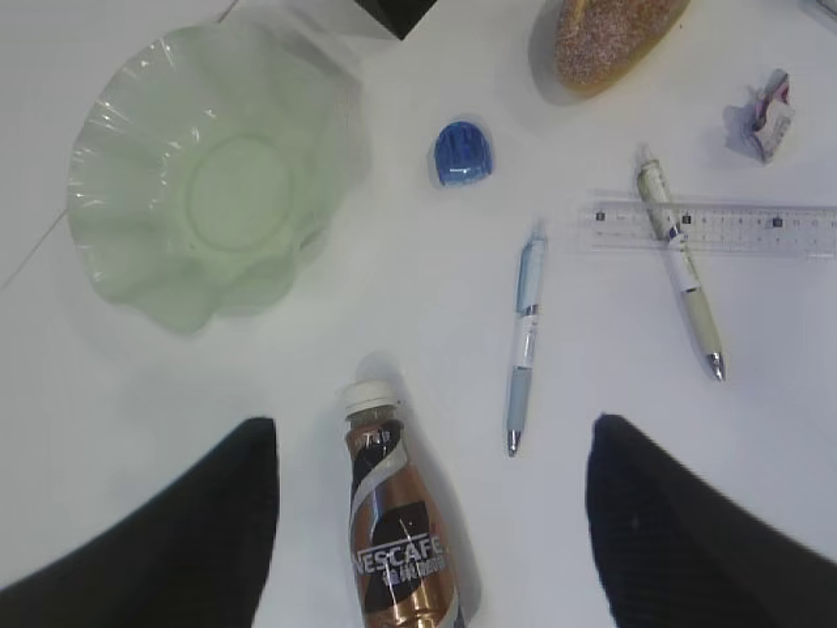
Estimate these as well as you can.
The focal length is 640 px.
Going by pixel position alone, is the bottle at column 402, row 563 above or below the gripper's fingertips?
below
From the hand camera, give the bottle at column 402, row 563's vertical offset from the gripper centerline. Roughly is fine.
down: 8 in
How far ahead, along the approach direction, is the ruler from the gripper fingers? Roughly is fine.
11 in
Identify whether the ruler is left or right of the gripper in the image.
right
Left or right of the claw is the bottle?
left
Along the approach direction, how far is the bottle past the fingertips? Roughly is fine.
7 in
